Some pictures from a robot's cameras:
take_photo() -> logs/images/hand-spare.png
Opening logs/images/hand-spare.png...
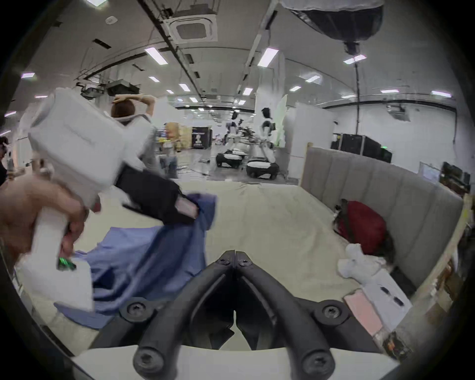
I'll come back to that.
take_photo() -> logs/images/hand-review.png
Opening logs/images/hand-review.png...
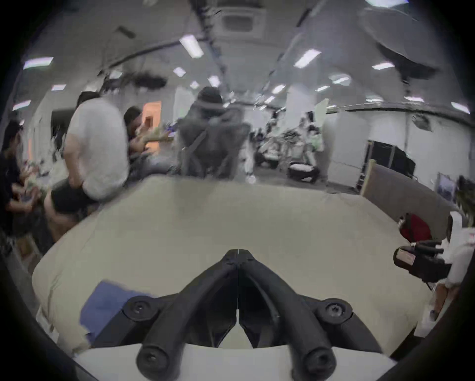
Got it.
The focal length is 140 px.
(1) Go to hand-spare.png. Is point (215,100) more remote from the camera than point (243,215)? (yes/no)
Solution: yes
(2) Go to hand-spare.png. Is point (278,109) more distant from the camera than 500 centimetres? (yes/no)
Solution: no
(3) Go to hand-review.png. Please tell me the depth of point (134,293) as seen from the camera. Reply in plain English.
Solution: Seen from the camera, point (134,293) lies at a depth of 23 centimetres.
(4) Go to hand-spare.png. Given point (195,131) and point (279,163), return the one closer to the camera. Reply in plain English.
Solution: Of point (195,131) and point (279,163), the one in front from the camera's view is point (279,163).
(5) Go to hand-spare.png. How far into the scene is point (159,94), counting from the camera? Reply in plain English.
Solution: In camera coordinates, point (159,94) has a depth of 563 centimetres.
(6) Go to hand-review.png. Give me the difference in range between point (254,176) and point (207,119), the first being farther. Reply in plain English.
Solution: The camera's distance to point (254,176) is greater than its distance to point (207,119) by 211 centimetres.
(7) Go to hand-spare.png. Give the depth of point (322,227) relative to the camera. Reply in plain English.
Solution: The z-distance from the camera to point (322,227) is 55 centimetres.
